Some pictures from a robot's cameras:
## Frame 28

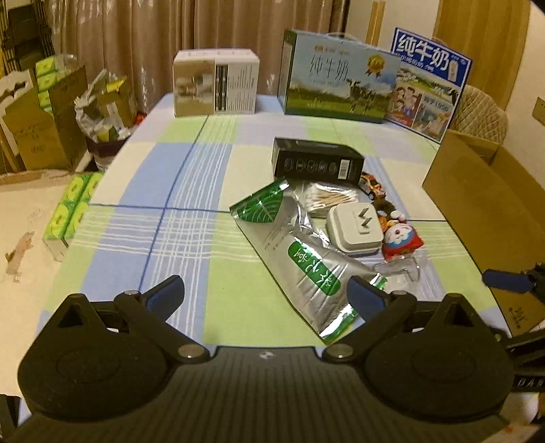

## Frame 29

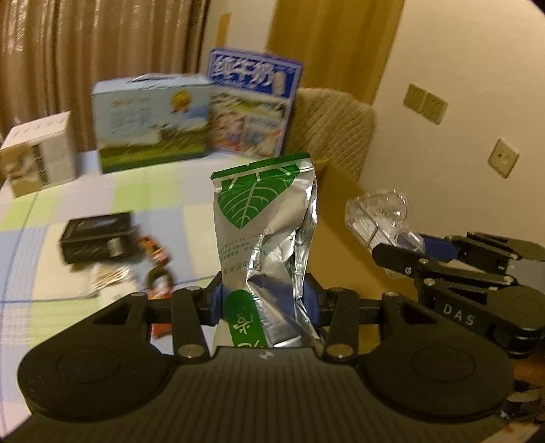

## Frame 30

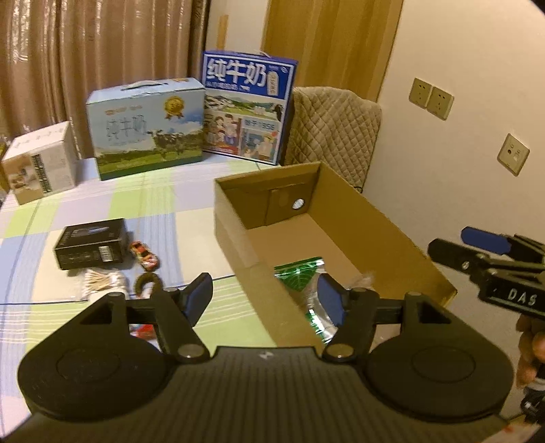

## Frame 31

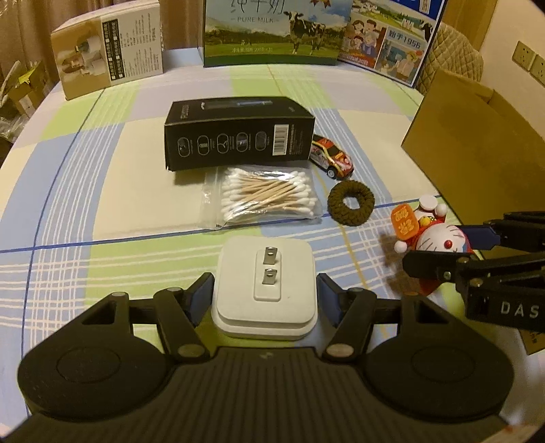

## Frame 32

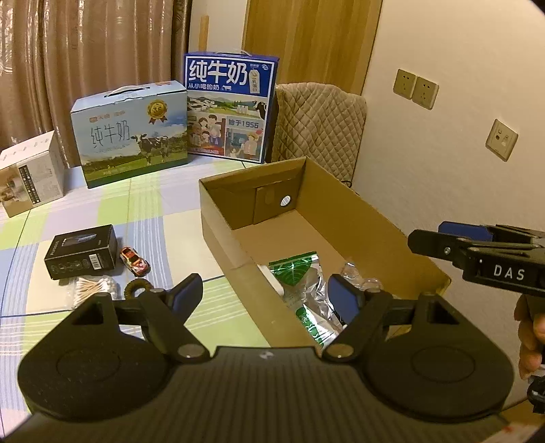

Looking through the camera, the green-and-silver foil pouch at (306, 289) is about 352 mm away.
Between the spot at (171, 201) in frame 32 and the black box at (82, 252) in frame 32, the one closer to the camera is the black box at (82, 252) in frame 32.
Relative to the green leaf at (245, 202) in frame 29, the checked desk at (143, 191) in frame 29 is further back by 366 mm.
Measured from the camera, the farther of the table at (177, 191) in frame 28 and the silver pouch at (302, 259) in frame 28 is the table.
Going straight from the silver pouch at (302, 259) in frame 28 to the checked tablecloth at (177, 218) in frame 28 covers 171 mm.
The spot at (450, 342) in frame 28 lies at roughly 53 mm from the camera.
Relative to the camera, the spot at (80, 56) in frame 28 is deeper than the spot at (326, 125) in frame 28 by 465 mm.
